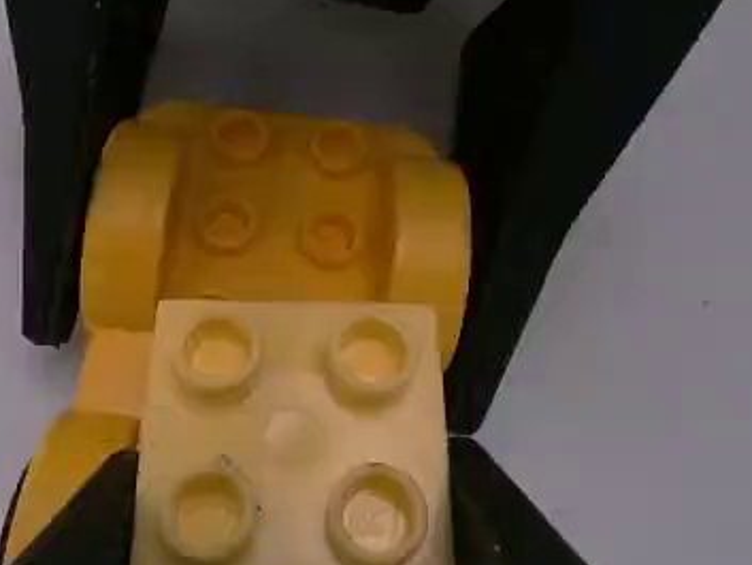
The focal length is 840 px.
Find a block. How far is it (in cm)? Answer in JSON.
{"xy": [295, 523], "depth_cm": 8.1}
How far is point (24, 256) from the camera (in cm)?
12.6
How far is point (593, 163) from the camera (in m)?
0.115
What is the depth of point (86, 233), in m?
0.117
